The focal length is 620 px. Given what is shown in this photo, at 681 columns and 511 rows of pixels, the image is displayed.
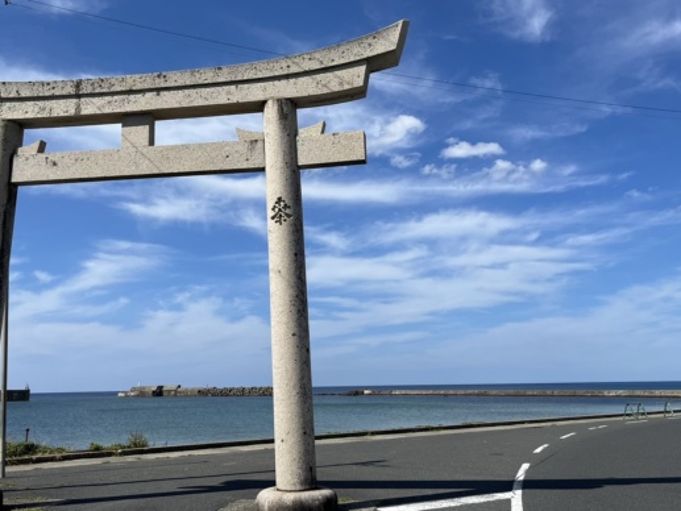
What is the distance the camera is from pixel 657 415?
3453cm

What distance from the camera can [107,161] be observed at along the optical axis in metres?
9.09

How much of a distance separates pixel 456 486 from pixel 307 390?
3.81 metres

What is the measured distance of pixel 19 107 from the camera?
30.7 ft

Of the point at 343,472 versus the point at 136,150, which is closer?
the point at 136,150

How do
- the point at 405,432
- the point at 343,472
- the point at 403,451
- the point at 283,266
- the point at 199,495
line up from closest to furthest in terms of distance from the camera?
the point at 283,266
the point at 199,495
the point at 343,472
the point at 403,451
the point at 405,432

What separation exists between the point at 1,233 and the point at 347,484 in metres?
6.69

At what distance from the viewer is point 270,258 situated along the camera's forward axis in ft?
26.6

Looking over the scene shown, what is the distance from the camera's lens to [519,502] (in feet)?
28.0

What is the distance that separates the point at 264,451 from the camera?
57.3ft

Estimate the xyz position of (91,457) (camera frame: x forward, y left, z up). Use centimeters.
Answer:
(1629, 650, -528)

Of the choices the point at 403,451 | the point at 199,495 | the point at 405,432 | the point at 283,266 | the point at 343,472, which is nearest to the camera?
the point at 283,266

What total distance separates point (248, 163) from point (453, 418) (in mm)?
49732

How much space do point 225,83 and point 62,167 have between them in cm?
273

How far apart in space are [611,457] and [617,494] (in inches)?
206

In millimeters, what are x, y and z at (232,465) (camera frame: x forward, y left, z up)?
(13852, 2398, -4661)

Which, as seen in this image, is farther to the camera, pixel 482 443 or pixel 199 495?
pixel 482 443

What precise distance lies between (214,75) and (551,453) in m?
11.6

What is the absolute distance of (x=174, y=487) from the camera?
10.5m

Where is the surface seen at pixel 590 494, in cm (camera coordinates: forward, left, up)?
(911, -364, -348)

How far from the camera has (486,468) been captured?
12.4 meters

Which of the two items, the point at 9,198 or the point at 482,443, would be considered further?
the point at 482,443

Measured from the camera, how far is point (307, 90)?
864 centimetres
